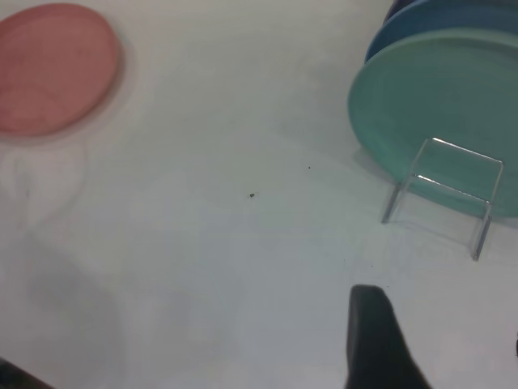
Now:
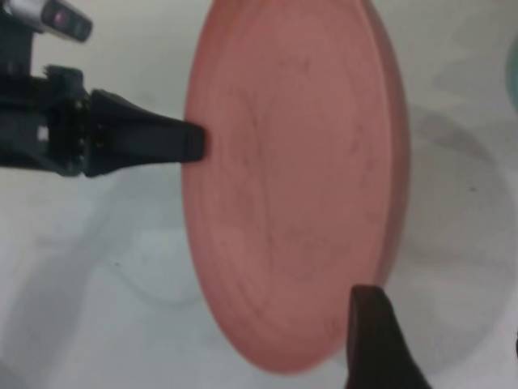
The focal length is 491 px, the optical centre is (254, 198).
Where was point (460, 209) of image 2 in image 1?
[301, 181]
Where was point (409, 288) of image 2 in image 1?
[264, 228]
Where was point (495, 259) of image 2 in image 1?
[319, 213]
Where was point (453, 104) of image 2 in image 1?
[303, 115]
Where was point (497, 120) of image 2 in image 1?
[328, 129]
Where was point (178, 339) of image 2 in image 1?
[64, 263]
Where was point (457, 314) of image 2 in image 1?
[293, 245]
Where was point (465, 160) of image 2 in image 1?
[307, 151]
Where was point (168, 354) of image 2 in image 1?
[53, 275]
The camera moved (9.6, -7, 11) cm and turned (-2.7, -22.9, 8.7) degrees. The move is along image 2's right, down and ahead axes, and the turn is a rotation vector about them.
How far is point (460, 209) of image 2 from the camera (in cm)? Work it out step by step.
Same point in image 1: (301, 181)
Lens distortion: small
Corrected for the turn = (301, 181) rotated by (2.7, 22.9, -8.7) degrees = (513, 130)
Disparity in y = 130 - 209 = -79 px
Pixels from centre = 130 - 198 = -68 px
Depth = (focal length · move down - pixels from centre · move ahead) / disparity = (491 · (-7) - (-68) · 11) / (-79) = (-3437 - (-748)) / (-79) = -2689 / (-79) = 34.0 cm
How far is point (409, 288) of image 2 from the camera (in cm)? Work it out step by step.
Same point in image 1: (264, 228)
Lens distortion: small
Corrected for the turn = (264, 228) rotated by (2.7, 22.9, -8.7) degrees = (476, 188)
Disparity in y = 188 - 288 = -100 px
Pixels from centre = 188 - 198 = -10 px
Depth = (focal length · move down - pixels from centre · move ahead) / disparity = (491 · (-7) - (-10) · 11) / (-100) = (-3437 - (-110)) / (-100) = -3327 / (-100) = 33.3 cm
